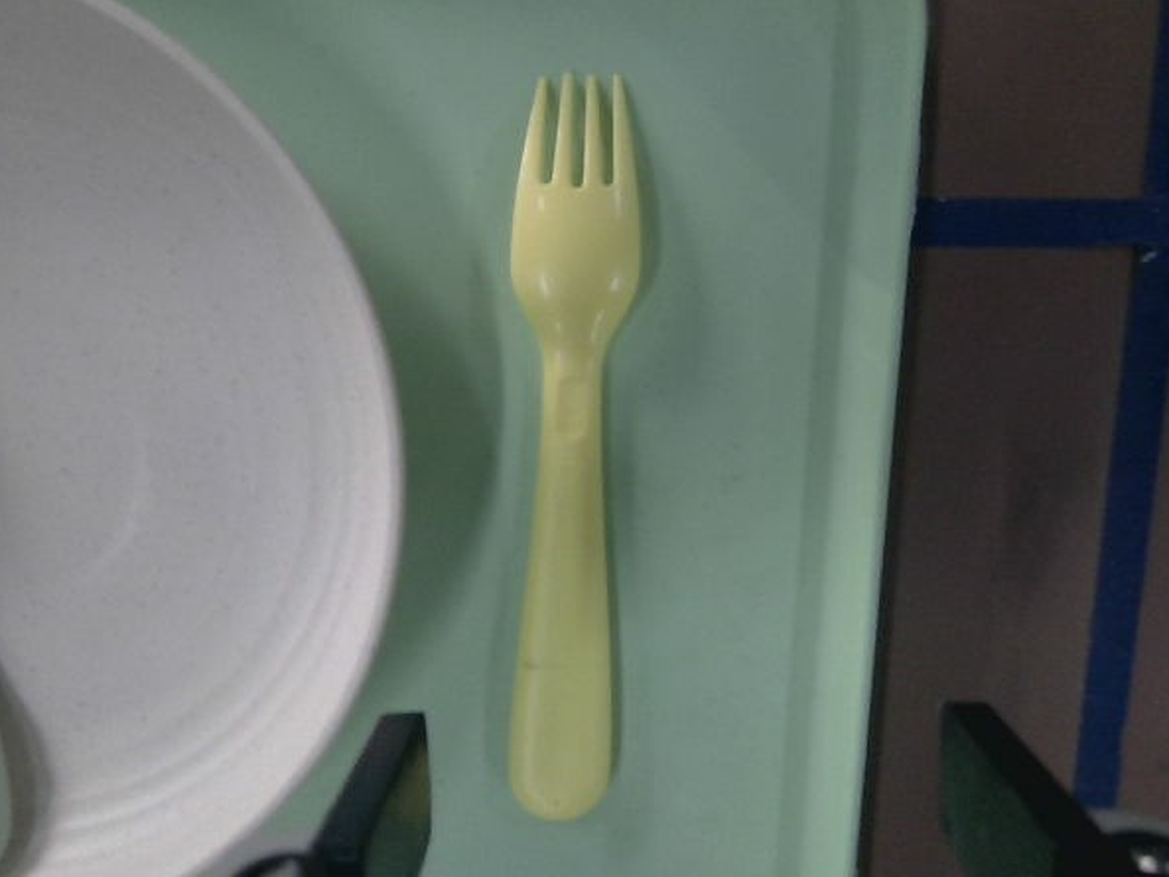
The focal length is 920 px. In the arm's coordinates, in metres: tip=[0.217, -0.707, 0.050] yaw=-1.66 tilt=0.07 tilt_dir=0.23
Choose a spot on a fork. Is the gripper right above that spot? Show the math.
Fork: pixel (574, 227)
Where the gripper would land: (670, 657)
Gap right in the image ≈ -0.018 m
Gap up in the image ≈ 0.095 m
Image right, in the arm's axes = (cos(yaw), sin(yaw)) = (cos(-1.66), sin(-1.66)) = (-0.089, -0.996)
Image up, in the arm's axes = (-sin(yaw), cos(yaw)) = (0.996, -0.089)
Move = gap right × image right + gap up × image up = -0.018 × (-0.089, -0.996) + 0.095 × (0.996, -0.089) = (0.096, 0.009) m
Target = tip + move = (0.217, -0.707) + (0.096, 0.009) = (0.313, -0.698) m
Distance to move = √(0.096² + 0.009²) = 0.096 m
Lined up (within 0.02 m)? 0.096 ≥ 0.02, so no
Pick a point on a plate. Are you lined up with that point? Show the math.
Plate: pixel (188, 448)
Where the gripper would land: (670, 657)
Gap right in the image ≈ -0.103 m
Gap up in the image ≈ 0.050 m
Image right, in the arm's axes = (cos(yaw), sin(yaw)) = (cos(-1.66), sin(-1.66)) = (-0.089, -0.996)
Image up, in the arm's axes = (-sin(yaw), cos(yaw)) = (0.996, -0.089)
Move = gap right × image right + gap up × image up = -0.103 × (-0.089, -0.996) + 0.050 × (0.996, -0.089) = (0.059, 0.098) m
Target = tip + move = (0.217, -0.707) + (0.059, 0.098) = (0.276, -0.609) m
Distance to move = √(0.059² + 0.098²) = 0.114 m
Lined up (within 0.02 m)? 0.114 ≥ 0.02, so no
